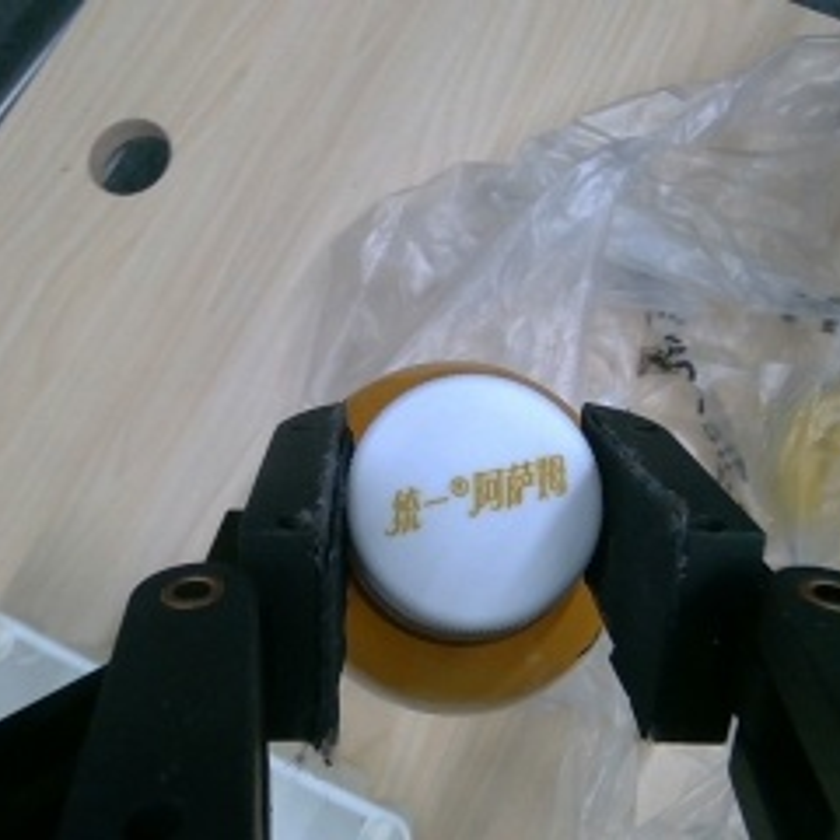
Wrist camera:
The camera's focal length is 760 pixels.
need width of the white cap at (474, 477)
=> 0.030m
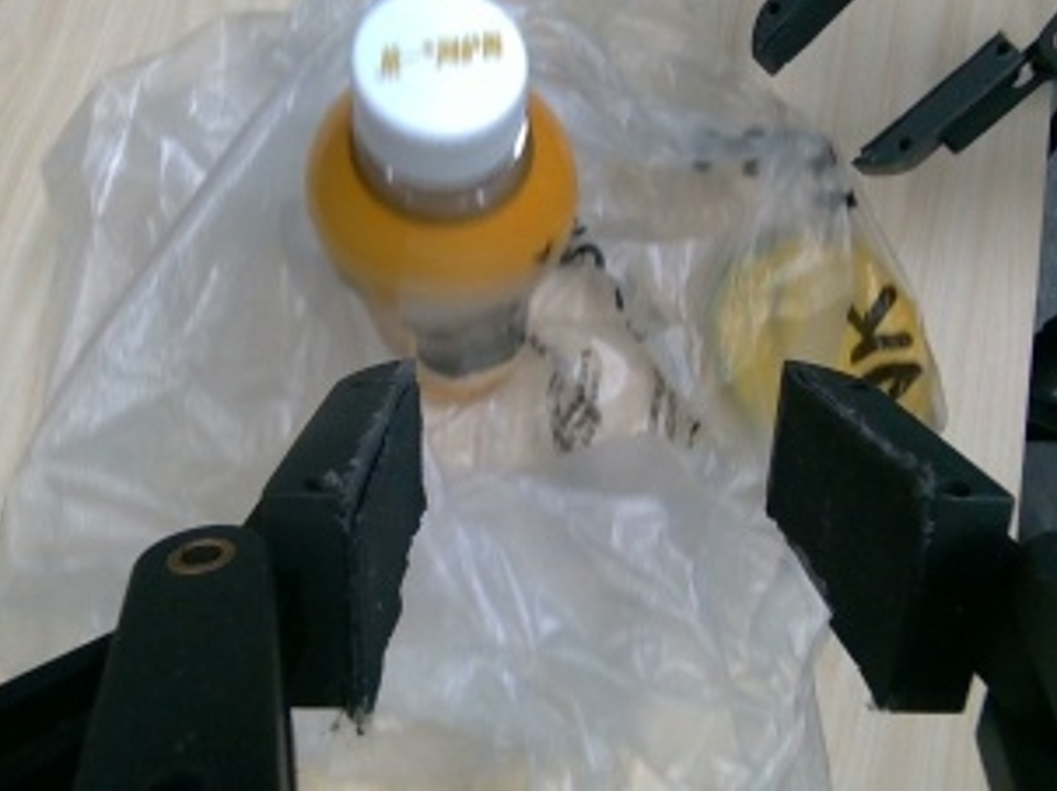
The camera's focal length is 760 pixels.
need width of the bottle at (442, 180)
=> 0.055m
